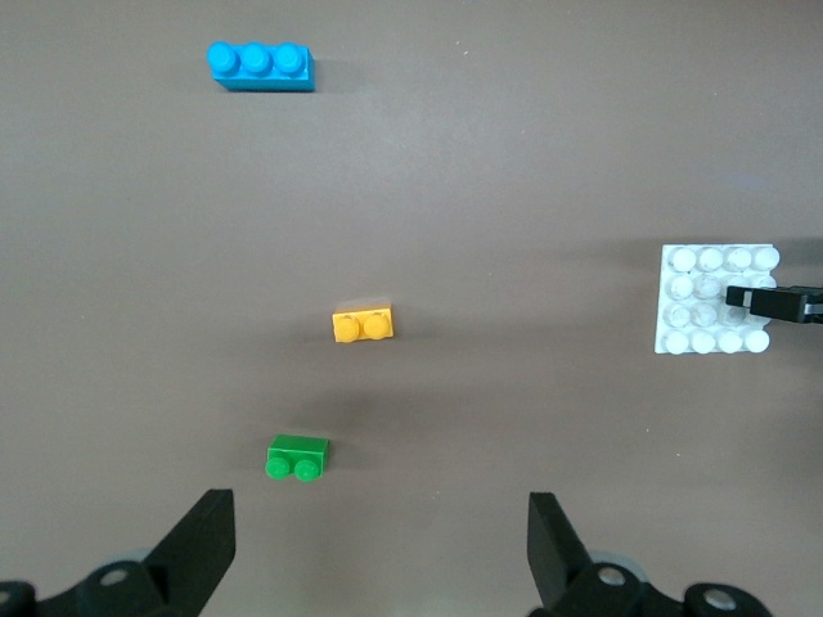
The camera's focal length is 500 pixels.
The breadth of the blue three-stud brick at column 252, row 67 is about 45 mm.
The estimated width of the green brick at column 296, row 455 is 65 mm.
